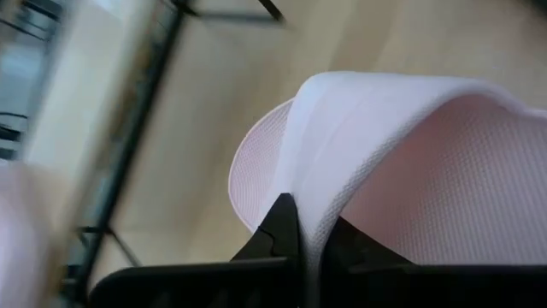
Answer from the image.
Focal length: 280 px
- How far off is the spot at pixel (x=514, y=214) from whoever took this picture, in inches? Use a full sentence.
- The z-distance from the camera to the spot at pixel (x=514, y=214) is 4.5 in.
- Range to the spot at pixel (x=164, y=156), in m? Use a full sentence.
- The distance from the camera to the spot at pixel (x=164, y=156) is 0.425 m.
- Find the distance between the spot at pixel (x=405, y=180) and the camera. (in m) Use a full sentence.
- The spot at pixel (x=405, y=180) is at a depth of 0.133 m.
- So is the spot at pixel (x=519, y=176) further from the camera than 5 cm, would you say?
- Yes.
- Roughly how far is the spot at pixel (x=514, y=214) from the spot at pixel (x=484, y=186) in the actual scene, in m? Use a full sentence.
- The estimated distance from the spot at pixel (x=484, y=186) to the spot at pixel (x=514, y=214) is 0.015 m.
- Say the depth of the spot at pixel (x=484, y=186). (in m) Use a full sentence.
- Relative to the camera, the spot at pixel (x=484, y=186) sits at a depth of 0.119 m.
